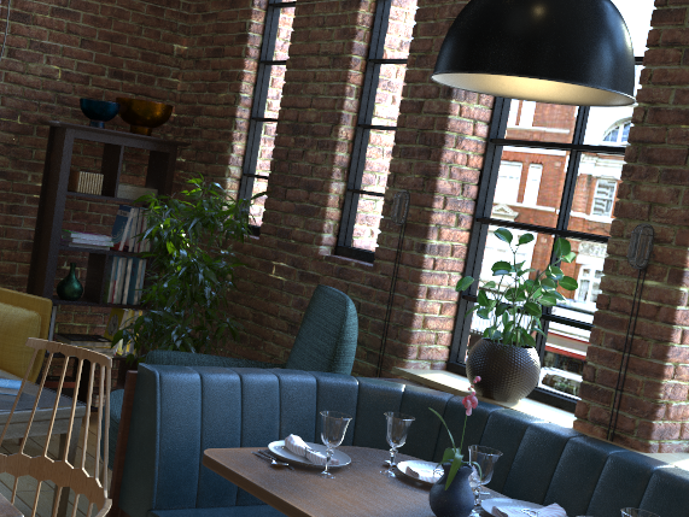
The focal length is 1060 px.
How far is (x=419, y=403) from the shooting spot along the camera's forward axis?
4.06 meters

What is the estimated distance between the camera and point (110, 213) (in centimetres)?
617

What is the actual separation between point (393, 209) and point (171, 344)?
1.25 m

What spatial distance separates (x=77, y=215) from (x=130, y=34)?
42.9 inches

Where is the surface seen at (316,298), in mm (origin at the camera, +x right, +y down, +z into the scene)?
(-128, 180, 4819)

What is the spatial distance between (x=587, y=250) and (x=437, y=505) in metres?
1.64

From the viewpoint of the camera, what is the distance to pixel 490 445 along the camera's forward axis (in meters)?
3.91

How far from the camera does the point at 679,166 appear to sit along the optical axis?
3.68 m

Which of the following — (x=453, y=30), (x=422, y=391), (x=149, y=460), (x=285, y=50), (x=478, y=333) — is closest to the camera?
(x=453, y=30)

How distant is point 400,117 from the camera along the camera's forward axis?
15.6 feet

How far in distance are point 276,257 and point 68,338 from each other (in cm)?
135

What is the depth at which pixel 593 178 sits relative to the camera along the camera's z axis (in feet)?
14.1

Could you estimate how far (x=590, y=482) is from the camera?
11.7 ft

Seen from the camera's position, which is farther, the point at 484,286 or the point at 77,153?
the point at 77,153

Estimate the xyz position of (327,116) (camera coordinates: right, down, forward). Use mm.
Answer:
(-88, -685, 5165)

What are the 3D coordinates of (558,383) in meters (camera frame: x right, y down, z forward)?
(0.84, 0.50, 4.33)

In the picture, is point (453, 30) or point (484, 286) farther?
point (484, 286)

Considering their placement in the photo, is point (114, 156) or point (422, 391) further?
point (114, 156)

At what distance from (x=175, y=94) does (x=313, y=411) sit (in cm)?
295

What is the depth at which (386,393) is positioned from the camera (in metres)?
4.08

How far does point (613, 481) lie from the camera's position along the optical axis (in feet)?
11.5

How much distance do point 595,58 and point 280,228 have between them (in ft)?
9.53

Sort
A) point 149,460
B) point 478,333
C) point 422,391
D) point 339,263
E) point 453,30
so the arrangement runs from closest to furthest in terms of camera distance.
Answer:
point 453,30 < point 149,460 < point 422,391 < point 478,333 < point 339,263
